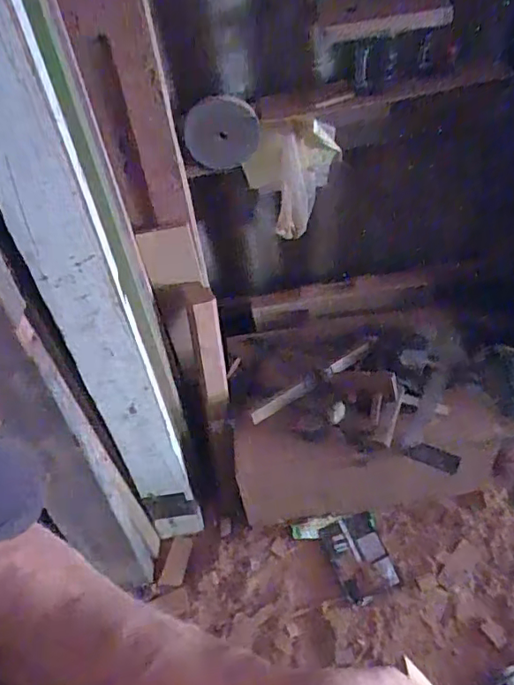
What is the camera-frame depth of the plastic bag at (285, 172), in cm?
113.7
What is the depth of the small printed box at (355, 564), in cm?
129.8
